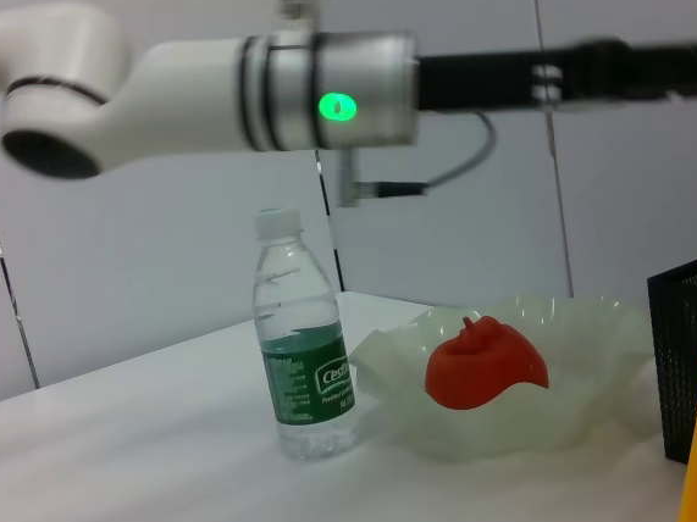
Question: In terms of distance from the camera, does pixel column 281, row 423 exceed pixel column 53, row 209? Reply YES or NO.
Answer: NO

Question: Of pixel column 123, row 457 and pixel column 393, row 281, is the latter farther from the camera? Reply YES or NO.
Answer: YES

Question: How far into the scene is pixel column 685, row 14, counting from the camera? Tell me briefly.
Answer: 21 in.

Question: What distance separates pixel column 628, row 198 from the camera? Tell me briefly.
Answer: That's 24 in.

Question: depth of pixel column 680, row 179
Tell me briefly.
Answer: Its depth is about 22 in.

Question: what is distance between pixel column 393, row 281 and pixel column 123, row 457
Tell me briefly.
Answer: About 17 in.

